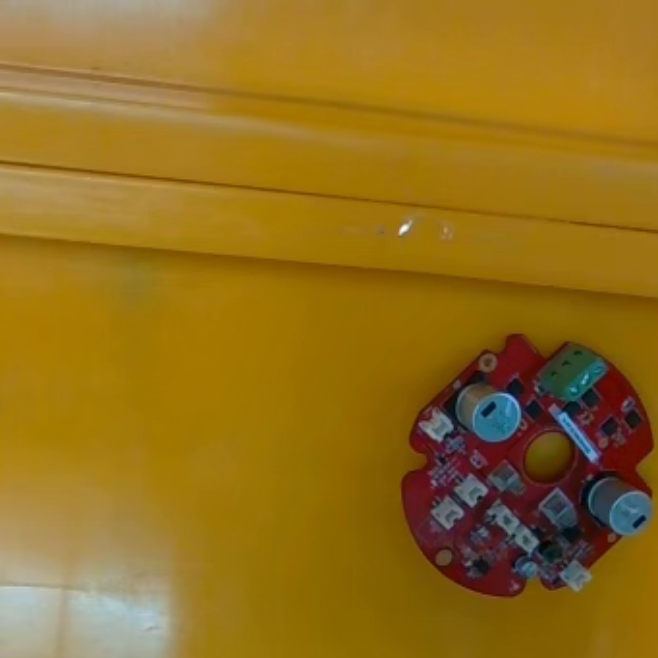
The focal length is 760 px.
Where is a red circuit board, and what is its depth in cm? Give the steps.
Location: (485, 547)
Endpoints: (442, 572), (609, 362)
Size in pixels = sqrt((609 - 442)**2 + (572 - 362)**2) = 268 px
True size ~ 9.0 cm
Distance from the camera = focal length * true size / size in pixels = 760 * 9.0 / 268 = 25.5 cm
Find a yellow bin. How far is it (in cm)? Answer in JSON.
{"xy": [161, 224], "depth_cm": 16.9}
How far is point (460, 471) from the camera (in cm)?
25.3
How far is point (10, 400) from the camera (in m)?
0.249
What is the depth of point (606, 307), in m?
0.249
